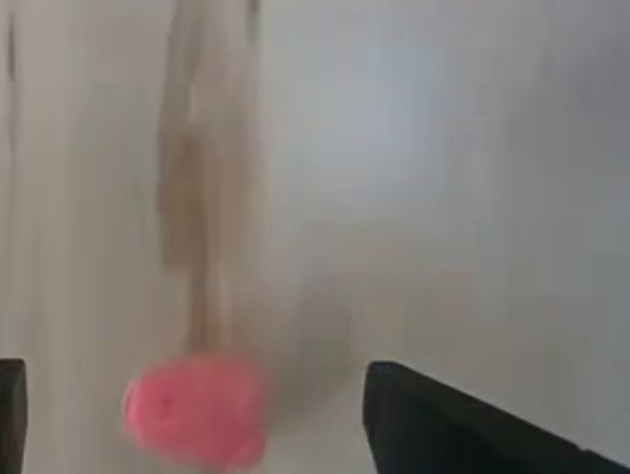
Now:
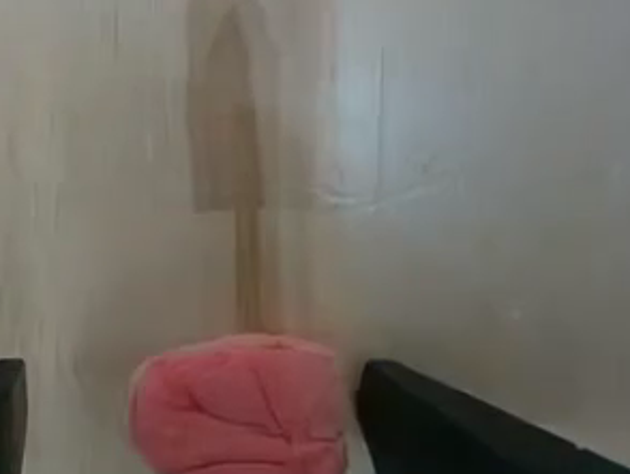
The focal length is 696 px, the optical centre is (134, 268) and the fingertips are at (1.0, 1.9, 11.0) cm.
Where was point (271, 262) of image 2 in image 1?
[214, 305]
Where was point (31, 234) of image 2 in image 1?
[50, 284]
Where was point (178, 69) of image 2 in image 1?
[153, 174]
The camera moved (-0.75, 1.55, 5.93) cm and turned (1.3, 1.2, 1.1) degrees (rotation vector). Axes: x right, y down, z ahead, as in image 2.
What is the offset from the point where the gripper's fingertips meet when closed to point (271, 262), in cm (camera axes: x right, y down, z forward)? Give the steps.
Same point in image 1: (214, 305)
Lens distortion: small
Corrected for the turn = (214, 305) rotated by (-1.3, -1.2, -1.1) degrees = (200, 319)
Disparity in x = 200 - 271 = -71 px
Pixels from centre = 200 - 134 = 66 px
Depth = (focal length × move right - pixels from centre × move ahead) / disparity = (696 × (-0.75) - 66 × 5.93) / (-71) = (-522 - 391.38) / (-71) = -913.38 / (-71) = 12.9 cm
Right of the camera = (x - centre x) × depth / focal length = (271 - 134) × 12.9 / 696 = 2.5 cm
Down from the camera = (y - centre y) × depth / focal length = (262 - 268) × 12.9 / 696 = -0.1 cm
Offset = (right, down, depth) - fingertips = (2.5, -0.1, 12.9) - (1.0, 1.9, 11.0) = (1.5, -2.0, 1.9) cm
Would closing now pinch that exact spot? no
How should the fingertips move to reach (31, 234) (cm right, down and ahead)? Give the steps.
Same point in image 1: (50, 284)
Lens distortion: small
Corrected for the turn = (50, 284) rotated by (-1.3, -1.2, -1.1) degrees = (36, 302)
Disparity in y = 302 - 234 = 68 px
Pixels from centre = 302 - 268 = 34 px
Depth = (focal length × move down - pixels from centre × move ahead) / disparity = (696 × 1.55 - 34 × 5.93) / 68 = (1078.8 - 201.62) / 68 = 877.18 / 68 = 12.9 cm
Right of the camera = (x - centre x) × depth / focal length = (31 - 134) × 12.9 / 696 = -1.9 cm
Down from the camera = (y - centre y) × depth / focal length = (234 - 268) × 12.9 / 696 = -0.6 cm
Offset = (right, down, depth) - fingertips = (-1.9, -0.6, 12.9) - (1.0, 1.9, 11.0) = (-2.9, -2.5, 1.9) cm
Would closing now pinch that exact spot? no
